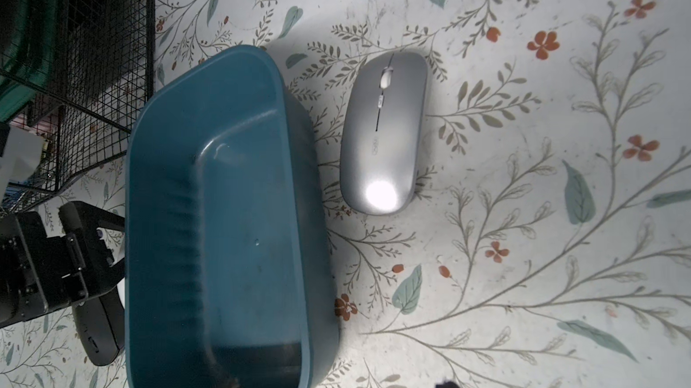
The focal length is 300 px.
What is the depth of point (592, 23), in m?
0.18
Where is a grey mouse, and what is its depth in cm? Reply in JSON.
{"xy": [382, 126], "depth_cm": 20.4}
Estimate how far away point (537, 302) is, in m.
0.17
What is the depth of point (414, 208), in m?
0.21
